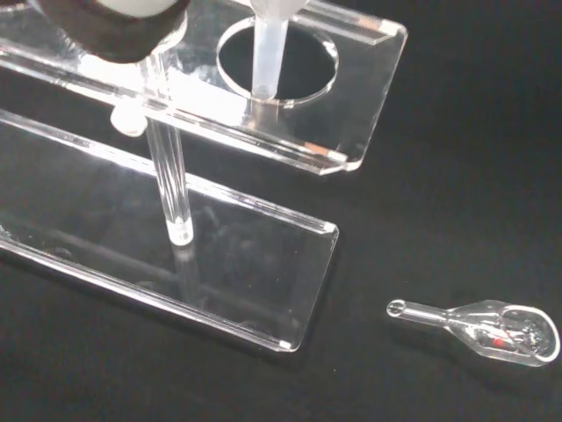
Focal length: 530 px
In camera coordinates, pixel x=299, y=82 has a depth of 19.7 cm.
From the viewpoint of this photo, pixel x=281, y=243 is 37.3 cm away.
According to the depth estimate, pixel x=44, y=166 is 39.1 cm from the camera.
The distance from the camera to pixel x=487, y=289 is 36.8 cm.
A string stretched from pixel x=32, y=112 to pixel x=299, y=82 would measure 29.5 cm.
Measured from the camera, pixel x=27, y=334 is 32.9 cm away.
